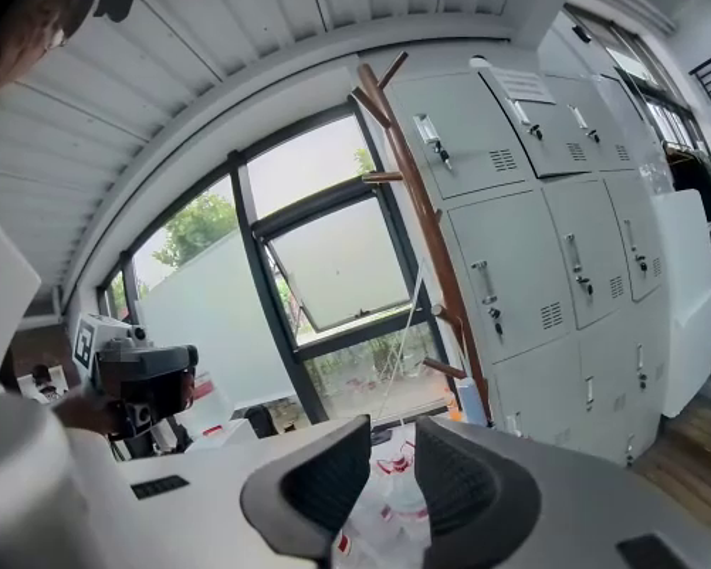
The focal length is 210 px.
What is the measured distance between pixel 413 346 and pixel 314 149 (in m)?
1.559

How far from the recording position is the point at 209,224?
1578 millimetres

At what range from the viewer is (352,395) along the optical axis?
4.657 ft

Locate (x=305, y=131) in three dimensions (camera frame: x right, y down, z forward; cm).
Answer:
(-39.5, -114.1, 145.3)

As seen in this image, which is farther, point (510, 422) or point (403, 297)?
point (403, 297)

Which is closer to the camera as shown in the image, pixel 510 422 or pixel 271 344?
pixel 510 422

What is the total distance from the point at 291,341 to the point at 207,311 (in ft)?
2.501

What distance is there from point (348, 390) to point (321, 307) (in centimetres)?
63.4

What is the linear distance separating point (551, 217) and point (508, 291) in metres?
0.260

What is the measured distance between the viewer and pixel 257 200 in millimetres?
1532

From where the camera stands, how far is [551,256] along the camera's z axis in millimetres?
444

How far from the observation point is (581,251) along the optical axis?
420 millimetres

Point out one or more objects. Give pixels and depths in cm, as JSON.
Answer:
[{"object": "stand", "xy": [416, 202], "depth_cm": 36.5}]

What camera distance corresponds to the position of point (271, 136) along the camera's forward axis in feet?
4.865

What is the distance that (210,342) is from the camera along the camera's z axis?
4.964ft

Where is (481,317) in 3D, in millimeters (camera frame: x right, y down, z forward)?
(322, 80, 483)

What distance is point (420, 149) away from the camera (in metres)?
0.525

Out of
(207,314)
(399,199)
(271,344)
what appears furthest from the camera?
(207,314)
